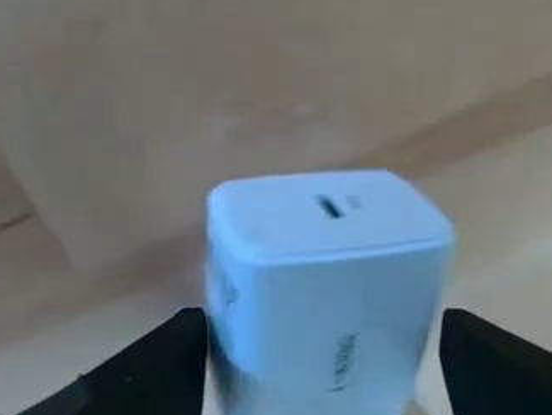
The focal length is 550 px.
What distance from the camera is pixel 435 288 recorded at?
0.09 metres

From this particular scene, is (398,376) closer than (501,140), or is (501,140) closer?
(398,376)

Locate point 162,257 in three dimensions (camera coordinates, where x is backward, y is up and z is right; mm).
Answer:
(-109, -10, -23)

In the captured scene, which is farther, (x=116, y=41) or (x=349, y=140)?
(x=349, y=140)

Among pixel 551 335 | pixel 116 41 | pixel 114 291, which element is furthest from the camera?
pixel 551 335

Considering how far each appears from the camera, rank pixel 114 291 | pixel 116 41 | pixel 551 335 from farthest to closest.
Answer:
pixel 551 335 → pixel 114 291 → pixel 116 41

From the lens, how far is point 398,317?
9.1 cm

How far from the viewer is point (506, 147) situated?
126 mm

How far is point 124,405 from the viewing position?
65 mm

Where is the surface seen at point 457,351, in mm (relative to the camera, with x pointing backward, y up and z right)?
(-96, -25, 32)

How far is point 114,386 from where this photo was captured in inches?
2.74

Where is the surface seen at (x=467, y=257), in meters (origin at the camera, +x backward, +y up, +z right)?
(-0.139, -0.013, 0.049)

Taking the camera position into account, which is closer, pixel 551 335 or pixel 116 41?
pixel 116 41

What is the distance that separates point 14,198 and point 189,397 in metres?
0.04

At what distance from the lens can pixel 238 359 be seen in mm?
87

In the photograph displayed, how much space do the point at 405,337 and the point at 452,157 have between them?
0.154 ft

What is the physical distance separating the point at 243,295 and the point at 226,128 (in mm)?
34

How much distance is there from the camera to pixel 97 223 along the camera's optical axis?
101 mm

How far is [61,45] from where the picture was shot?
85mm

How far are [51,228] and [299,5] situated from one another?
0.06 m

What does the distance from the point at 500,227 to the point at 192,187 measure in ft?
0.26

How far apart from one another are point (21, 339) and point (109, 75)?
0.181ft

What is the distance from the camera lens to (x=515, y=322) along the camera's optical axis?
0.16m
